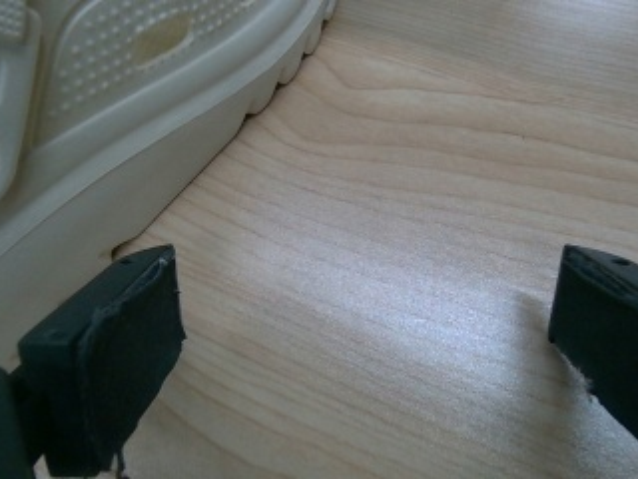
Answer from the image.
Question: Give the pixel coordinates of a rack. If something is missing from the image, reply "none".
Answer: none

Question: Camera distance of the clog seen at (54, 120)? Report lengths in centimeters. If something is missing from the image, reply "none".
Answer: approximately 9.4 centimeters

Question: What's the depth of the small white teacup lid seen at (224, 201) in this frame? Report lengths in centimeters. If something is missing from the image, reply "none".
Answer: none

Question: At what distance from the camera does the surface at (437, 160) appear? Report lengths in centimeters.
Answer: approximately 12.8 centimeters

